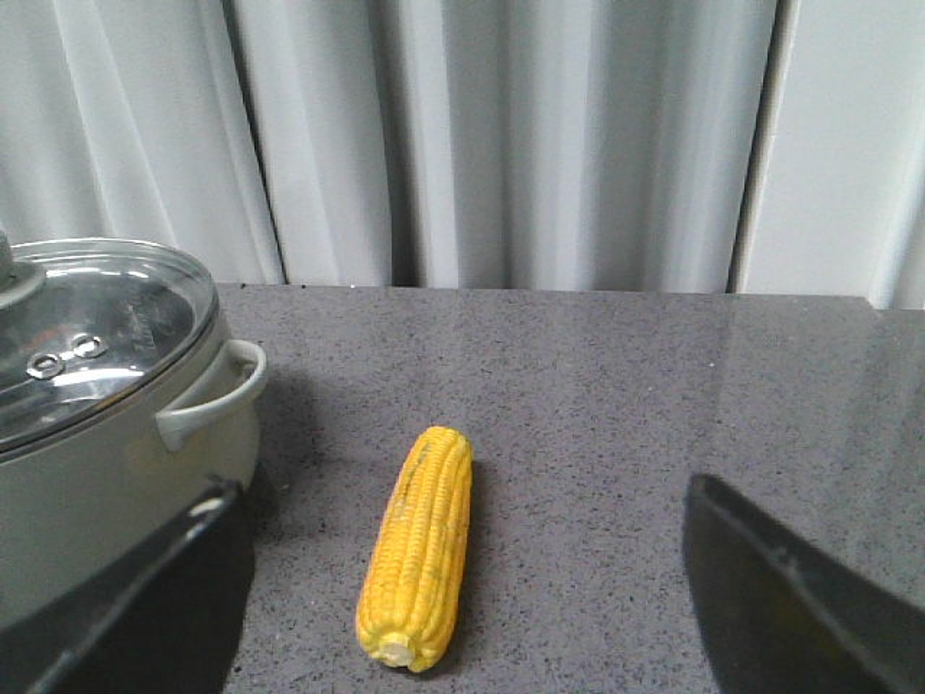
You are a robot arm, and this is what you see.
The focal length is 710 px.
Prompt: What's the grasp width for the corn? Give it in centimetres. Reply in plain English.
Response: Somewhere near 5.0cm.

